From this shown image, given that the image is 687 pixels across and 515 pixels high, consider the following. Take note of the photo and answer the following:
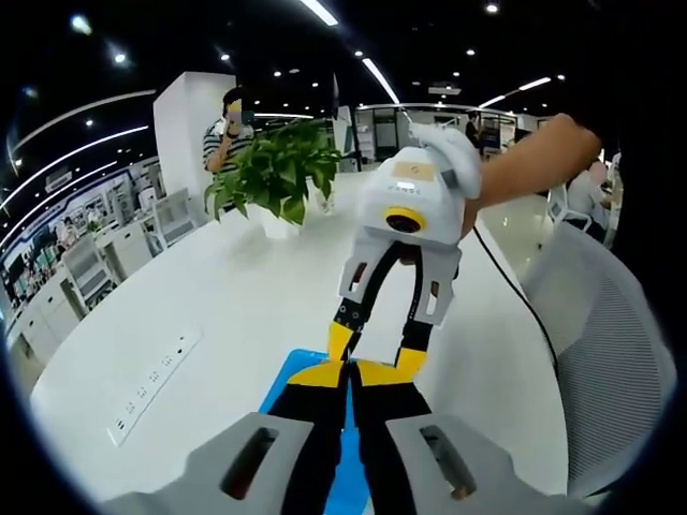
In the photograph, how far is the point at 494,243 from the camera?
1.710 ft

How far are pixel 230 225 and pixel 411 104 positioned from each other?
5.893 metres

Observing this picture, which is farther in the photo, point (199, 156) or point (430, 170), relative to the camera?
point (199, 156)

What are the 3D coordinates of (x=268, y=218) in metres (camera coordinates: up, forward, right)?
(0.120, 0.635, -0.235)

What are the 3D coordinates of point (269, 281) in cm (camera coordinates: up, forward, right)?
(-4.9, 47.2, -17.1)

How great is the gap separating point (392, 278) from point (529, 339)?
28.5 cm

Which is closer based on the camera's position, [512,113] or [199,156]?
[199,156]

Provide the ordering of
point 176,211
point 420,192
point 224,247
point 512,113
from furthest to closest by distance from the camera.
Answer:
point 512,113
point 176,211
point 224,247
point 420,192

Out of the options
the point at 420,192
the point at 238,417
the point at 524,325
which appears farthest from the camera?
the point at 524,325

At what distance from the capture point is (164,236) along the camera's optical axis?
68.15 inches

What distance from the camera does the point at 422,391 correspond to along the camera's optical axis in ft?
0.755

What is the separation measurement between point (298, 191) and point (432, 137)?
471mm

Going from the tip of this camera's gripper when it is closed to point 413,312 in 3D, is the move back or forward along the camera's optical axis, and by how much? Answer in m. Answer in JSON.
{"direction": "forward", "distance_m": 0.050}

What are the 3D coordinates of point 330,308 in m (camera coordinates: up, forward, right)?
(-0.085, 0.383, -0.032)

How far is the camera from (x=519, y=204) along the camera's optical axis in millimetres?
3284

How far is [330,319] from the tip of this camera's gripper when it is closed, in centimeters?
24.9

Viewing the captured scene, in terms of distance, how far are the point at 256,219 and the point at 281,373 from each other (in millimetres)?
793

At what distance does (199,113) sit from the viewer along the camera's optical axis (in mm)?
2025

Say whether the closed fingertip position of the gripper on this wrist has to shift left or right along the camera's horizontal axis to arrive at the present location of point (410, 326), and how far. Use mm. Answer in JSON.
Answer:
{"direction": "right", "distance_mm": 44}

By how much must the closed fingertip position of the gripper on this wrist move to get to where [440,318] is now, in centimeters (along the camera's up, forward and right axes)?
(1.3, 4.5, 6.7)

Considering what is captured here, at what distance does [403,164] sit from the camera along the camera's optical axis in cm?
12.9

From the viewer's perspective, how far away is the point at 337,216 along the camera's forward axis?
2.610ft

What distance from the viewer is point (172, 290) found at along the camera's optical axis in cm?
46.7

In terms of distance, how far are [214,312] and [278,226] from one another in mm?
333

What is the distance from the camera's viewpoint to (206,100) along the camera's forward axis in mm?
2058

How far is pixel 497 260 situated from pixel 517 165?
334 mm

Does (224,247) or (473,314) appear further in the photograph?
(224,247)
